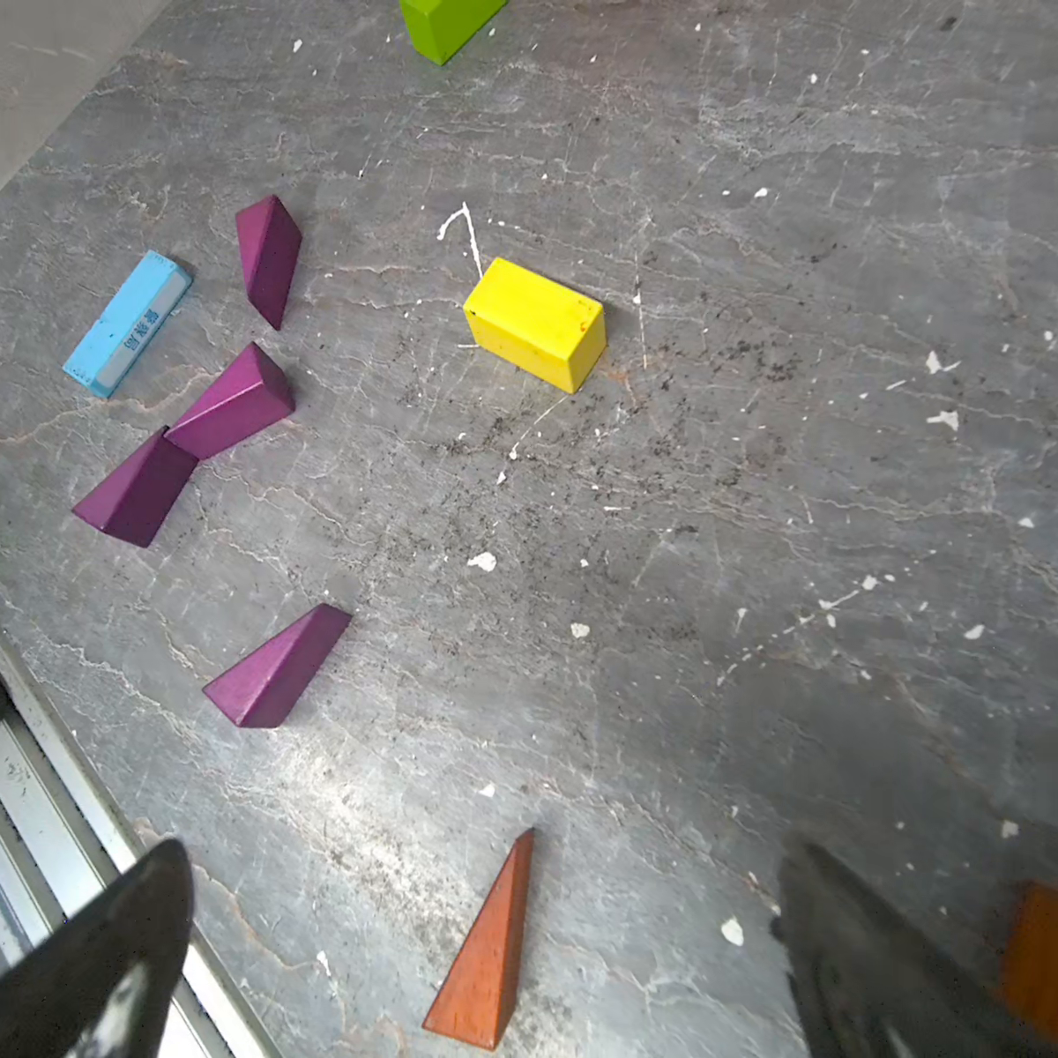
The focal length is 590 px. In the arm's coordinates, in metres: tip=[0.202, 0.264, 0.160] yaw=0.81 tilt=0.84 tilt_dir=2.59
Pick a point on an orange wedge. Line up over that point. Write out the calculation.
Orange wedge: at (486, 953)
Where the gripper would land: (585, 806)
Offset right in the picture: about -0.032 m
Offset up in the picture: about -0.042 m
Picture right, in the arm's axes = (cos(yaw), sin(yaw)) = (cos(0.81), sin(0.81)) = (0.689, 0.724)
Picture up, in the arm's axes = (-sin(yaw), cos(yaw)) = (-0.724, 0.689)
Move = offset right * picture right + offset up * picture up = -0.032 * (0.689, 0.724) + (-0.042) * (-0.724, 0.689) = (0.008, -0.052) m
Target = tip + move = (0.202, 0.264) + (0.008, -0.052) = (0.210, 0.212) m
Length of the move = sqrt(0.008^2 + (-0.052)^2) = 0.053 m
Lined up before moving (within 0.02 m)? 0.053 >= 0.02, so no
